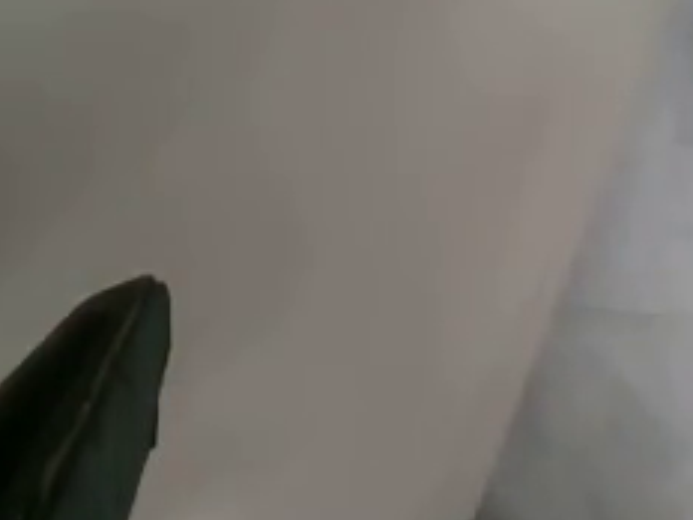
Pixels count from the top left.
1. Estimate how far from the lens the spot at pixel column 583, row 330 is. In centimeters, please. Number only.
71.5
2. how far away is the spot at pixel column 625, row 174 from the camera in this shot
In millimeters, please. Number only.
725
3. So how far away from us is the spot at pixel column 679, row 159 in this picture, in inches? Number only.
28.0
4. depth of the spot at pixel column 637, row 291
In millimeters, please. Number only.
708
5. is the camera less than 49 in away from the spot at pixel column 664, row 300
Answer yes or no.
Yes
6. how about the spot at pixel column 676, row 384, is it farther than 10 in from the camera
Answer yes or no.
Yes
